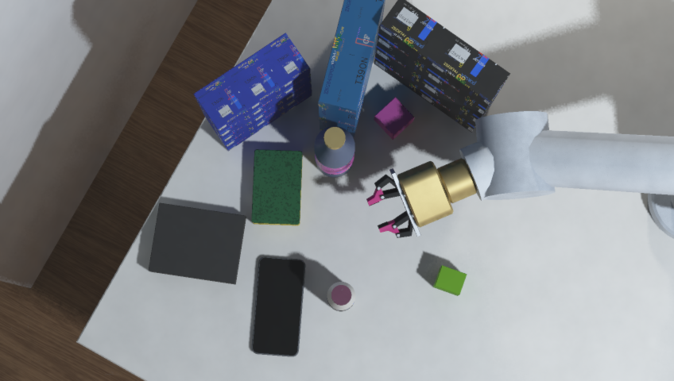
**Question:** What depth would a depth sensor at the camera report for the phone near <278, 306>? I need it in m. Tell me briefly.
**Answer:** Roughly 2.44 metres.

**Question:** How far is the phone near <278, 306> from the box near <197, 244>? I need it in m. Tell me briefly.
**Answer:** About 0.16 metres, straight-line.

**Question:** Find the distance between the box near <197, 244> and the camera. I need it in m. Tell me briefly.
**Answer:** The box near <197, 244> sits about 2.43 metres away.

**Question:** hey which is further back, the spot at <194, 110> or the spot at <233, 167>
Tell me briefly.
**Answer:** Farther: the spot at <194, 110>

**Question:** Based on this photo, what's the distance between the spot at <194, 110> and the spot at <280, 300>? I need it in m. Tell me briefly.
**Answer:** 1.05 metres

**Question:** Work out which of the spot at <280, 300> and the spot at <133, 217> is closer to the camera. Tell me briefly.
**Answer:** Going with the spot at <280, 300>.

